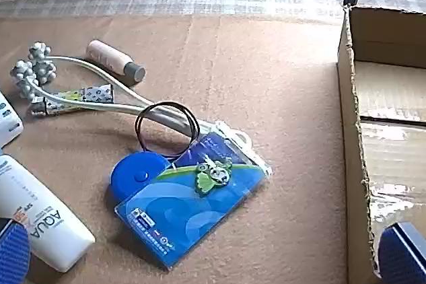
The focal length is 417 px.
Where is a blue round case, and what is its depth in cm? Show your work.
Pixel: (136, 175)
Endpoints: (108, 193), (157, 153)
Size in the image = sqrt((157 - 108)**2 + (193 - 153)**2) = 63 px
Real size ~ 5.0 cm
Distance = focal length * real size / size in the image = 417 * 5.0 / 63 = 33.1 cm
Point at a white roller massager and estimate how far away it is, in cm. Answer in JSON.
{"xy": [175, 119], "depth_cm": 34.6}
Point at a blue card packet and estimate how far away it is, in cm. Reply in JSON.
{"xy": [190, 209], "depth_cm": 29.7}
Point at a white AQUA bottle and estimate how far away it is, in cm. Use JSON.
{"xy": [25, 202], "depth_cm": 28.9}
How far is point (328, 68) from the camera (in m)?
0.41
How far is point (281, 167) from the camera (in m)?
0.33
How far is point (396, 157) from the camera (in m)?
0.32
